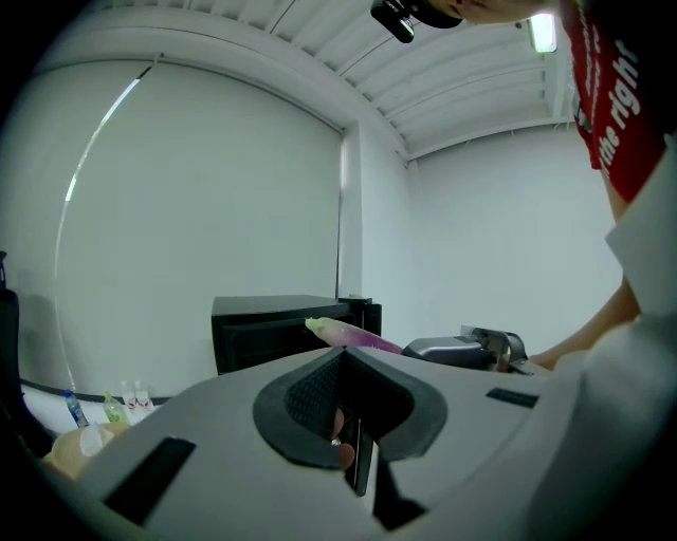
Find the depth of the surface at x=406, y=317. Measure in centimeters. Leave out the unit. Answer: 155.2
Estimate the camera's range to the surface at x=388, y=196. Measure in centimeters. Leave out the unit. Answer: 145.5
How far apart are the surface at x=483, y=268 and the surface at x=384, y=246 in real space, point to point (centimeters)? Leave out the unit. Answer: 107.2
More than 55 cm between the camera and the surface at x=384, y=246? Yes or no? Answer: Yes.
